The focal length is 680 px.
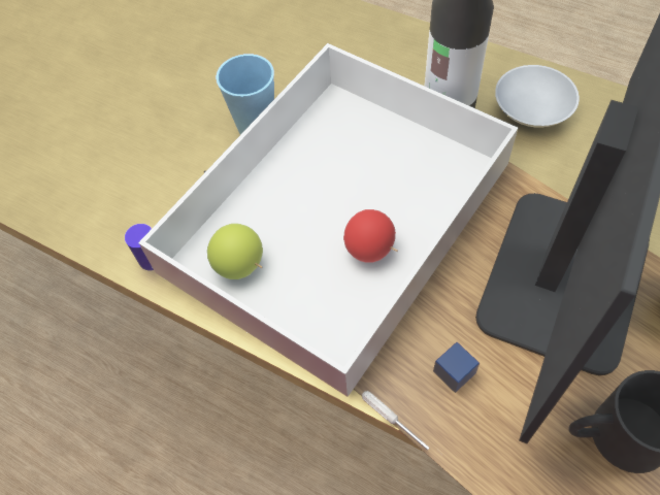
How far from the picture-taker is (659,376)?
69.3cm

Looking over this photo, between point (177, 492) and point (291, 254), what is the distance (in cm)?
101.9

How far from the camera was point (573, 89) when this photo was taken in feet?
3.19

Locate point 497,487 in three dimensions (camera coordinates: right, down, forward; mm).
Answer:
(178, 255, 721)

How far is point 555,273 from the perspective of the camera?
2.596ft

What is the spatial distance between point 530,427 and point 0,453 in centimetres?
155.5

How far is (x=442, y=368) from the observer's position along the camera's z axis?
2.483 feet

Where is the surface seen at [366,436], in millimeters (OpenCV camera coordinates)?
(91, 473, 1694)

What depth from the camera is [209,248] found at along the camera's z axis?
0.82 m

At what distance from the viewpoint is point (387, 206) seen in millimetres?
910

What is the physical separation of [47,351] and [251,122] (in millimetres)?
1221

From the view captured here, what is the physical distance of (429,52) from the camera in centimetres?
89.0

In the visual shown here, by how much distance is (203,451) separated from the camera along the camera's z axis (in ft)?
5.57

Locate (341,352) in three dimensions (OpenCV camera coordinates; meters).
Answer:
(0.014, 0.125, 0.806)

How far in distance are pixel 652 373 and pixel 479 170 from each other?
359mm

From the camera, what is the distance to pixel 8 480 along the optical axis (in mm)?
1687

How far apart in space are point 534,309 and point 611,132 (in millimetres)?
274

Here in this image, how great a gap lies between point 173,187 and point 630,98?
59.5 centimetres
